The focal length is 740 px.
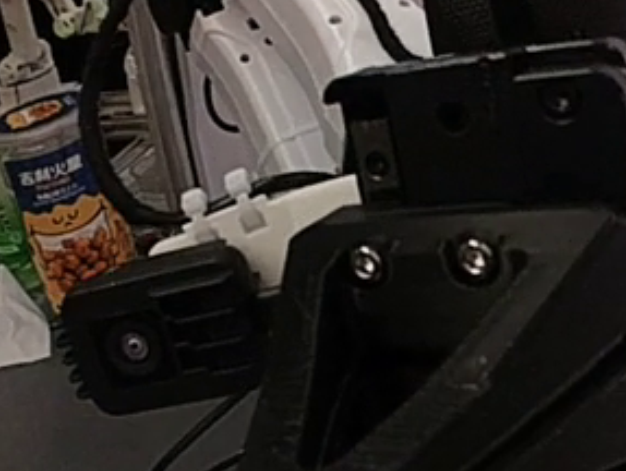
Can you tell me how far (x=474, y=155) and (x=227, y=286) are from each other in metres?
0.067

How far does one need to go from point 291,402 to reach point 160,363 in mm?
85

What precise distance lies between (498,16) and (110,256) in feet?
1.726

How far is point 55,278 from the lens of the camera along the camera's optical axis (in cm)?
65.4

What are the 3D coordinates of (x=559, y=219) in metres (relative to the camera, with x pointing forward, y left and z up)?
(0.116, -0.040, 0.003)

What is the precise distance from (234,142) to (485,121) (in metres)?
0.533

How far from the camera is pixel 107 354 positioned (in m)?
0.183

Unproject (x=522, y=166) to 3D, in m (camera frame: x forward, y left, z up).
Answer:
(0.132, -0.038, 0.013)

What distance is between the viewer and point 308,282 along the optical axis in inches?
5.12

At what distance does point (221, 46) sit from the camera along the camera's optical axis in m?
0.392

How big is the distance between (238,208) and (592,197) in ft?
0.298

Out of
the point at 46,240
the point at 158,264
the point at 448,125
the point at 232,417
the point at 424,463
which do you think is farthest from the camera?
the point at 46,240

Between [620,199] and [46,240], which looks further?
[46,240]

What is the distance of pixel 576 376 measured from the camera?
0.103m

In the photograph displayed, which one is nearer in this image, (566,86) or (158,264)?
(566,86)

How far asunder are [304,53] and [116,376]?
0.190m

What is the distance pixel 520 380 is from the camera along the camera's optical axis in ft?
0.318

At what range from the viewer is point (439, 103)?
14.2cm

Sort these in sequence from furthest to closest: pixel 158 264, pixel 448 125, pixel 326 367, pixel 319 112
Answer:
1. pixel 319 112
2. pixel 158 264
3. pixel 448 125
4. pixel 326 367

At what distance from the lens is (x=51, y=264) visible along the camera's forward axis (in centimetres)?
64.6

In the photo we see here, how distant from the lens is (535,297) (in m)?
0.102

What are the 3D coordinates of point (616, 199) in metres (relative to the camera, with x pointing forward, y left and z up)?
(0.121, -0.052, 0.007)

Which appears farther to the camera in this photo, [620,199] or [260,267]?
[260,267]
